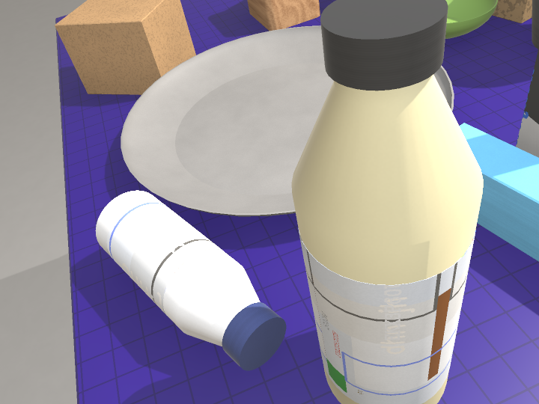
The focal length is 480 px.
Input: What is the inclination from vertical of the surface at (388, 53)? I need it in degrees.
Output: 0 deg
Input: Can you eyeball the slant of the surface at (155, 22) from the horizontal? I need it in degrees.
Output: 90 deg
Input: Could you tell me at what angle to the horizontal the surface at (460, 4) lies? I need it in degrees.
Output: 37 deg
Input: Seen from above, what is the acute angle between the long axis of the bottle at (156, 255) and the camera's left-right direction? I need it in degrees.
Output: 47 deg
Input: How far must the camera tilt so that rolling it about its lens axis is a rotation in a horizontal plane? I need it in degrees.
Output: 47 deg
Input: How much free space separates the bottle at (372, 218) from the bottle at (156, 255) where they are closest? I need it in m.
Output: 0.018m
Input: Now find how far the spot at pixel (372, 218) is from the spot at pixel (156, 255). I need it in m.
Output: 0.153m
